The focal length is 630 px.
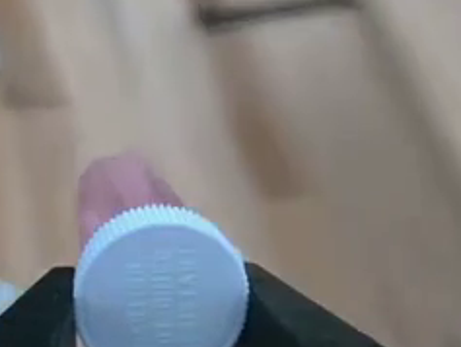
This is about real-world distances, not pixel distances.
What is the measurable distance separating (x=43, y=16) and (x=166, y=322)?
33.9 cm

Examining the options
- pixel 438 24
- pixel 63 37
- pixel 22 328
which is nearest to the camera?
pixel 22 328

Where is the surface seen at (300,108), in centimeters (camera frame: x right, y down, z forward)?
(4.0, -4.0, 40.8)

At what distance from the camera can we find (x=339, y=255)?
37.0cm

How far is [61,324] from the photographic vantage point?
0.082m

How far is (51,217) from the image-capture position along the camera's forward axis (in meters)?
0.335

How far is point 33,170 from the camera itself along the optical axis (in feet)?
1.129

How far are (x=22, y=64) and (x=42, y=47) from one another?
0.058ft

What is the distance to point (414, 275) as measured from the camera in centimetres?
37.6

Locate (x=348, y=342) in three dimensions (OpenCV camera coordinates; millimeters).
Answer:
(14, 20, 80)

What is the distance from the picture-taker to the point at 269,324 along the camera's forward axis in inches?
3.38

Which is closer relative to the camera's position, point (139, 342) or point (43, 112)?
point (139, 342)

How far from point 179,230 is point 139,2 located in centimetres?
34.6

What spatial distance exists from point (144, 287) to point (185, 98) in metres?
0.303

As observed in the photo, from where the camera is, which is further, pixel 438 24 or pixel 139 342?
pixel 438 24

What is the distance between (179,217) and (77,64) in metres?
0.308

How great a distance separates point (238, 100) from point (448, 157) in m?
0.183

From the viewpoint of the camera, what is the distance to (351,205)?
0.385 meters

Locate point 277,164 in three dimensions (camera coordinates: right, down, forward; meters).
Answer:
(0.025, -0.005, 0.386)

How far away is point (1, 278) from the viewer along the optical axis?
12.32 inches

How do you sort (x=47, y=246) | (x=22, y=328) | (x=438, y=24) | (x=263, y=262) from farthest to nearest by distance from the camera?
1. (x=263, y=262)
2. (x=47, y=246)
3. (x=438, y=24)
4. (x=22, y=328)

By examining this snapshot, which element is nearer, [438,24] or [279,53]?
[438,24]

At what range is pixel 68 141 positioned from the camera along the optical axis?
1.174 ft
